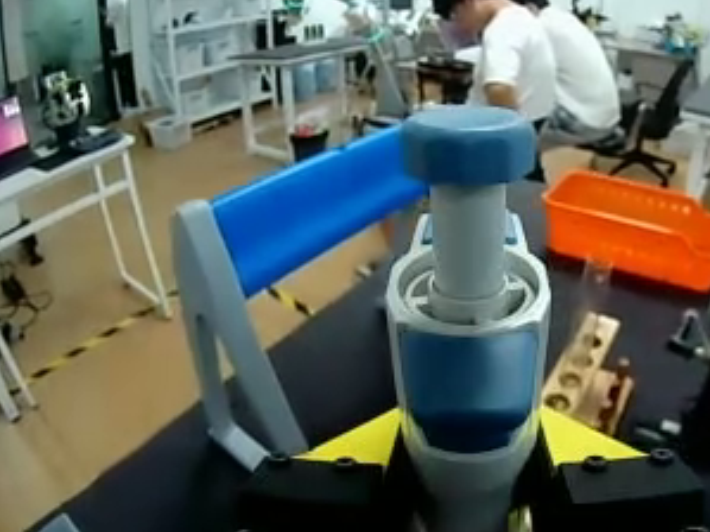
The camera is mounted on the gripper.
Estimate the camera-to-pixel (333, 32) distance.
3.807 meters
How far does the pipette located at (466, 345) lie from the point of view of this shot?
0.074 meters
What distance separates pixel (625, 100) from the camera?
2.301 meters
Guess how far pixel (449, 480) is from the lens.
0.089 meters
